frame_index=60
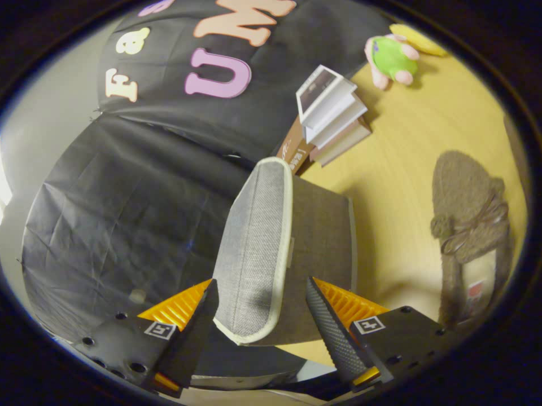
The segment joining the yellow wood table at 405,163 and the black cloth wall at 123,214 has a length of one hundred two centimetres.
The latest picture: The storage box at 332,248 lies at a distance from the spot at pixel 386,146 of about twenty-four centimetres.
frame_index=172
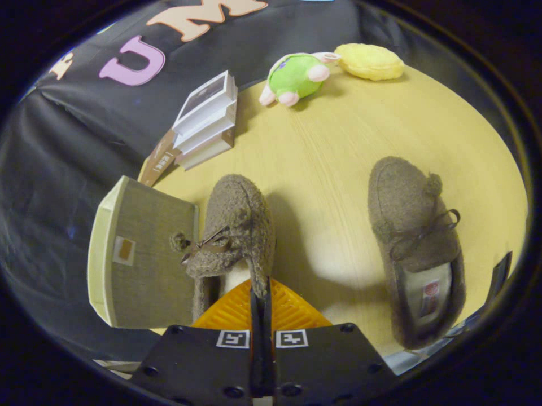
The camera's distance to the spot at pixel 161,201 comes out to twenty-eight centimetres.
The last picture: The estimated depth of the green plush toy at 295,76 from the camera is twenty-eight centimetres.
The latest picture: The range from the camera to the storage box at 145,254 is twenty-two centimetres.
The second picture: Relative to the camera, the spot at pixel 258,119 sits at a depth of thirty-nine centimetres.
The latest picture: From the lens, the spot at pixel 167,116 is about seventy centimetres away.
